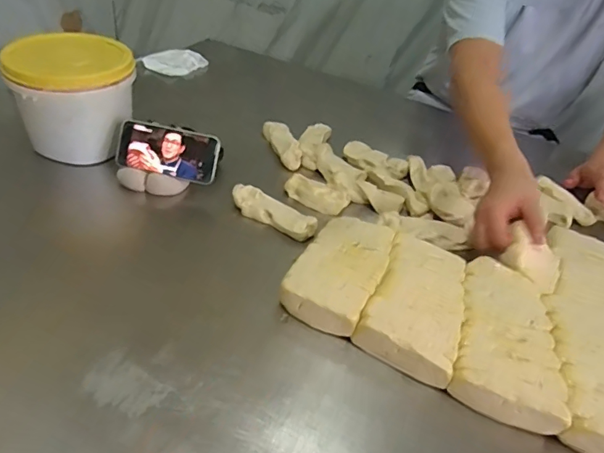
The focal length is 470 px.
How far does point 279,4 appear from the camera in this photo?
160.4 centimetres

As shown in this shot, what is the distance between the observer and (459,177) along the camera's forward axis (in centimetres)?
83.3

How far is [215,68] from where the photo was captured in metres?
1.113

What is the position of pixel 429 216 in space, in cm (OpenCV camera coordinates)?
(20.5, -1.7, 75.9)

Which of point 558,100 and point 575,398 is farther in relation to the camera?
point 558,100

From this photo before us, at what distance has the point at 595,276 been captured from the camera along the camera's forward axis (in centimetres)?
62.2

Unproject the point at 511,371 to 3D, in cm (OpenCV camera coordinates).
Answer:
(21.7, 15.1, 48.9)

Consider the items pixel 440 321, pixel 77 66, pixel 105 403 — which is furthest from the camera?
pixel 77 66

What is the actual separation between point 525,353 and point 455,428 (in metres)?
0.113

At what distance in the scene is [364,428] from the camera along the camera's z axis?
0.459 meters

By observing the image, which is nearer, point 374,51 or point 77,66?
point 77,66

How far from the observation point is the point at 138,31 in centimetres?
178.7

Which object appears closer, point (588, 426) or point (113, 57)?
point (588, 426)

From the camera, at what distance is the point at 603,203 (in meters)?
0.813

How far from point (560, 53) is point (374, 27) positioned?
25.11 inches

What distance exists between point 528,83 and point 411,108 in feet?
0.904

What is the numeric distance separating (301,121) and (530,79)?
0.538 m

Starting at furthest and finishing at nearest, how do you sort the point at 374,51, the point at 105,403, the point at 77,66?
the point at 374,51 > the point at 77,66 > the point at 105,403

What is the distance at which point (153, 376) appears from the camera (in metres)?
0.477

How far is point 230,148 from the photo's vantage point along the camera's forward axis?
33.12 inches

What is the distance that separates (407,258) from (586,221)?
0.406 m

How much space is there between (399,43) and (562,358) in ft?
4.107

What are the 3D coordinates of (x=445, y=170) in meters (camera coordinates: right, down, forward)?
(0.258, -0.102, 0.849)
